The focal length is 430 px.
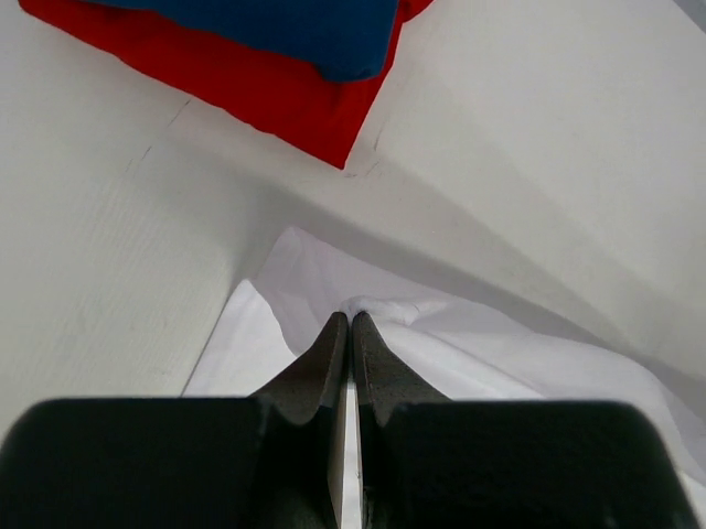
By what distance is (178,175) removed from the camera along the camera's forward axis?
0.902 ft

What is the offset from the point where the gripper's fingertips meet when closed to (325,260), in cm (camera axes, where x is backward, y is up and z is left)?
(-15.7, 2.5, 1.9)

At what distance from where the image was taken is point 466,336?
1.118 feet

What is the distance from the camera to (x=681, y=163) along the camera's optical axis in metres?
0.372

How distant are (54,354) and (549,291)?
0.367m

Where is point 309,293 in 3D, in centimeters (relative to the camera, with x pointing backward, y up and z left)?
(-30.4, -1.6, 3.2)

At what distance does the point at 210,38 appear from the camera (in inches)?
8.97

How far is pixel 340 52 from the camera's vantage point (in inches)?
8.86

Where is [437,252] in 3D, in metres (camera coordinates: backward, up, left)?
(-0.328, 0.014, -0.062)

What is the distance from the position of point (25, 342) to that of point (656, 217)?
1.613ft

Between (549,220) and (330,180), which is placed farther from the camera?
(549,220)

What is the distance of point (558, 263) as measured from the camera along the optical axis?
358 mm

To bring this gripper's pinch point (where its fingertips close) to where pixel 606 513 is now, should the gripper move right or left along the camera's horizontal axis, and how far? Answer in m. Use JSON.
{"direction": "right", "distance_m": 0.018}

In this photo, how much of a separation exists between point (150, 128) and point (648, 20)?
0.384 meters

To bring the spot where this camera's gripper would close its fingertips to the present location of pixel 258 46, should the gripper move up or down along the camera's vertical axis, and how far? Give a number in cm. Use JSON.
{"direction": "up", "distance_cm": 13.3}

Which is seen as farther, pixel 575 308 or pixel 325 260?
pixel 575 308

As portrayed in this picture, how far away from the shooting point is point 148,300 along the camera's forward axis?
0.926 ft

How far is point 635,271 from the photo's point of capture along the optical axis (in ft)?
1.245

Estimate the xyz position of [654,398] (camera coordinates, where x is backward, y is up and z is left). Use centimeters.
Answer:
(-40.3, -12.0, -28.2)

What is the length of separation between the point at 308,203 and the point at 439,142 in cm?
10.6

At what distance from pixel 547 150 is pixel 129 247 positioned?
31.2cm

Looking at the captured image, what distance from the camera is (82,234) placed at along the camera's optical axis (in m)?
0.266

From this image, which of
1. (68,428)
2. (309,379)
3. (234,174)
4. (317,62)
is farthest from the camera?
(234,174)

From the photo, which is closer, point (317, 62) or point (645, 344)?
point (317, 62)

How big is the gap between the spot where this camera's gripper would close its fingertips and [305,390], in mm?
70

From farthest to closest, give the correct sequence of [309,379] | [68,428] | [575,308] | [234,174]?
[575,308] > [234,174] > [309,379] > [68,428]

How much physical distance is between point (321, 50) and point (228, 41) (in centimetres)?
5.1
